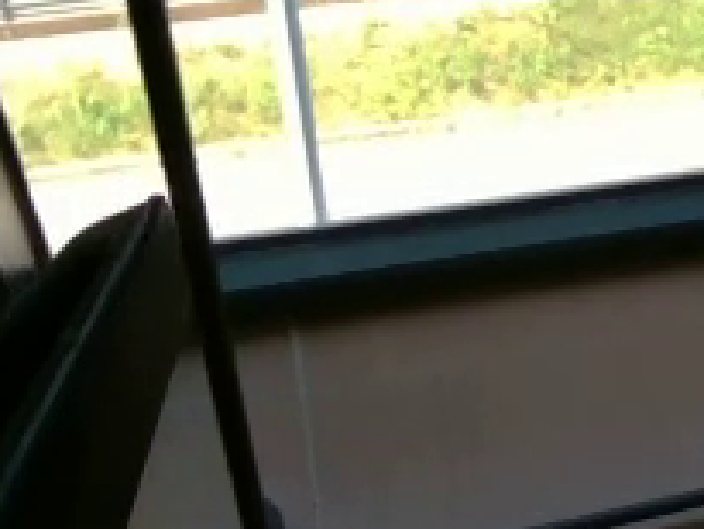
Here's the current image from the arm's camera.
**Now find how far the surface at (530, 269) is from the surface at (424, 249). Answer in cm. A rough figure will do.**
Just about 15 cm.

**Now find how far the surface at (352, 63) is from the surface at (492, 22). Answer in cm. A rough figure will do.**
Just about 19 cm.

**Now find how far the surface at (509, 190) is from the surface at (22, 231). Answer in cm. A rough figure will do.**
Just about 67 cm.

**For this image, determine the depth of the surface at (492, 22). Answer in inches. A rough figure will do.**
Roughly 58 in.

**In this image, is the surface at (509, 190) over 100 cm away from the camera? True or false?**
True.

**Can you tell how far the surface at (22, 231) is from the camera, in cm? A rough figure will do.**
It's about 157 cm away.

